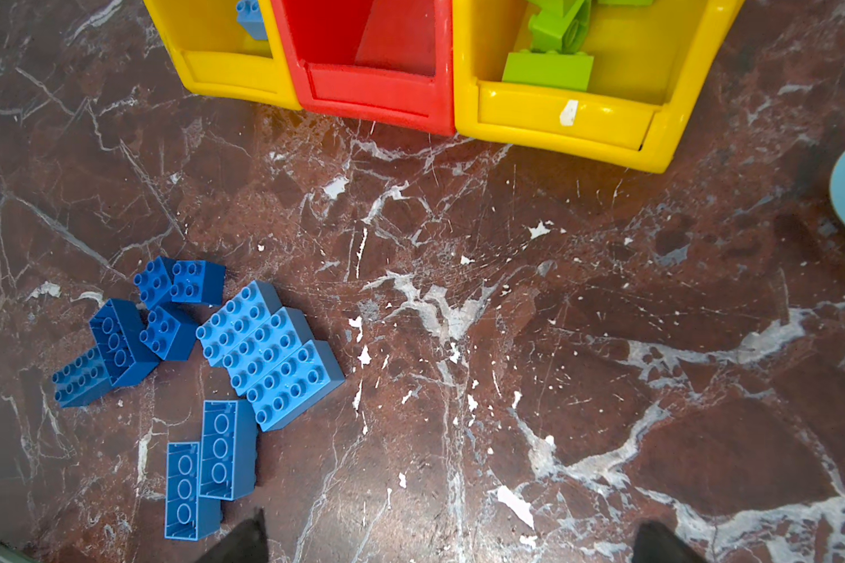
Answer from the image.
Would shifting the lime green lego at (550, 69) to the right, in the camera's view, reduce its clearance from the light blue lego at (194, 514)? No.
Cutting the photo along a vertical line between the light blue lego at (194, 514) and the lime green lego at (550, 69), which half, left or right, would the light blue lego at (194, 514) end up in? Left.
If detections are sorted by top-left-origin y in ascending order, which comes first, the light blue lego at (194, 514) or the lime green lego at (550, 69)? The lime green lego.
